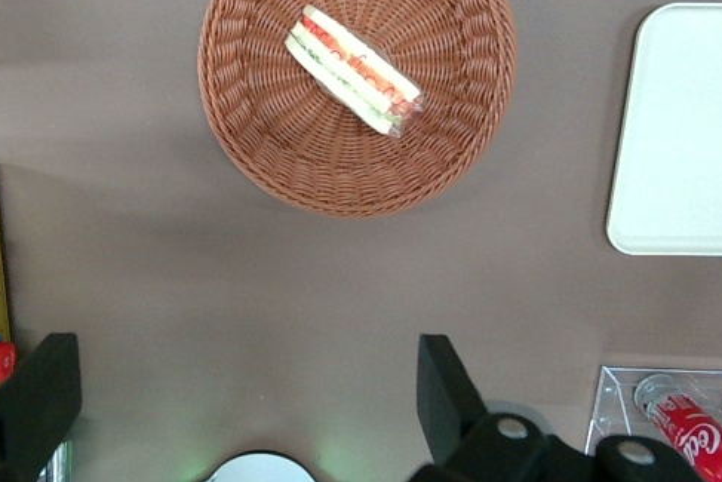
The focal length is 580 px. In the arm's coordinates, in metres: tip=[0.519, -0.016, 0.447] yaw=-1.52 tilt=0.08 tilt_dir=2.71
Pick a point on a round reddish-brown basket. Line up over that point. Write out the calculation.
Round reddish-brown basket: pixel (261, 153)
Where the gripper would land: (298, 108)
Offset right in the picture ≈ -0.036 m
Offset up in the picture ≈ -0.042 m
Picture right, in the arm's axes = (cos(yaw), sin(yaw)) = (cos(-1.52), sin(-1.52)) = (0.051, -0.999)
Picture up, in the arm's axes = (-sin(yaw), cos(yaw)) = (0.999, 0.051)
Move = offset right · picture right + offset up · picture up = -0.036 · (0.051, -0.999) + (-0.042) · (0.999, 0.051) = (-0.044, 0.034) m
New position = tip + move = (0.519, -0.016) + (-0.044, 0.034) = (0.475, 0.018) m
Distance to move = √((-0.044)² + 0.034²) = 0.056 m
Lined up before moving (within 0.02 m)? 0.056 ≥ 0.02, so no
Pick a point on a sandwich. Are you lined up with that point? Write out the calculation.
Sandwich: pixel (355, 71)
Where the gripper would land: (298, 108)
Offset right in the picture ≈ 0.051 m
Offset up in the picture ≈ 0.044 m
Picture right, in the arm's axes = (cos(yaw), sin(yaw)) = (cos(-1.52), sin(-1.52)) = (0.051, -0.999)
Picture up, in the arm's axes = (-sin(yaw), cos(yaw)) = (0.999, 0.051)
Move = offset right · picture right + offset up · picture up = 0.051 · (0.051, -0.999) + 0.044 · (0.999, 0.051) = (0.047, -0.049) m
New position = tip + move = (0.519, -0.016) + (0.047, -0.049) = (0.566, -0.065) m
Distance to move = √(0.047² + (-0.049)²) = 0.068 m
Lined up (within 0.02 m)? 0.068 ≥ 0.02, so no
